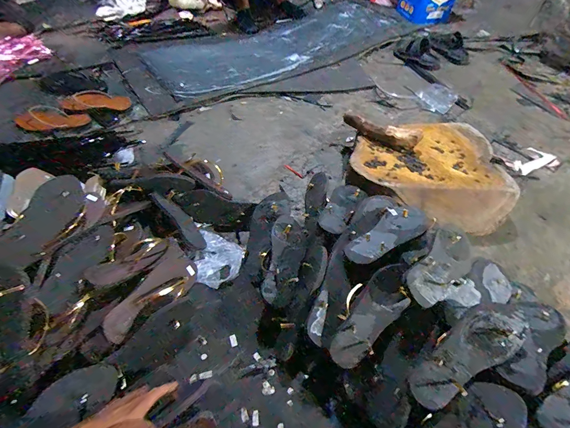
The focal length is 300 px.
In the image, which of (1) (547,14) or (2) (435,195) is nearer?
(2) (435,195)

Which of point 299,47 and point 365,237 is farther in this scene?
point 299,47

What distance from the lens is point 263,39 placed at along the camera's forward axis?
1676mm

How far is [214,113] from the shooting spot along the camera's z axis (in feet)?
4.11

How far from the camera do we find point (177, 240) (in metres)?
0.76

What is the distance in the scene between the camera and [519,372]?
1.649 feet

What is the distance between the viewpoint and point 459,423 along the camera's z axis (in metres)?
0.50

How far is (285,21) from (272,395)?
1.95 metres

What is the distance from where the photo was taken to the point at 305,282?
66.9 centimetres

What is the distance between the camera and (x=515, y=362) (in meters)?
0.51

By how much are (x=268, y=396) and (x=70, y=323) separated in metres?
0.40

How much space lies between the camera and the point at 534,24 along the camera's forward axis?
4.571ft

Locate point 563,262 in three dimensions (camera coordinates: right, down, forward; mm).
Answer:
(733, 127, 798)

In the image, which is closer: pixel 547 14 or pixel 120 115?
pixel 120 115

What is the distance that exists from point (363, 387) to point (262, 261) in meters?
0.34

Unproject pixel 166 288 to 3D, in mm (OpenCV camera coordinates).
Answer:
(-248, 156, 636)

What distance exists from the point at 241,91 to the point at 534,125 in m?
1.17

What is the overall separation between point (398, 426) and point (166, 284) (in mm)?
516

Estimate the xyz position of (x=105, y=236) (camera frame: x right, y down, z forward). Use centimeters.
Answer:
(-42.5, 5.4, 71.8)

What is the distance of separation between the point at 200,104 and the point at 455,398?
3.998ft

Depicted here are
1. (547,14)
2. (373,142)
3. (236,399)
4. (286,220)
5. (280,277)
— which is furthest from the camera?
(547,14)

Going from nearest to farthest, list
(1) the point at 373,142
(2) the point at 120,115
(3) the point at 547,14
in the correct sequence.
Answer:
(1) the point at 373,142, (2) the point at 120,115, (3) the point at 547,14

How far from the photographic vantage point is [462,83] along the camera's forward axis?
131.6cm
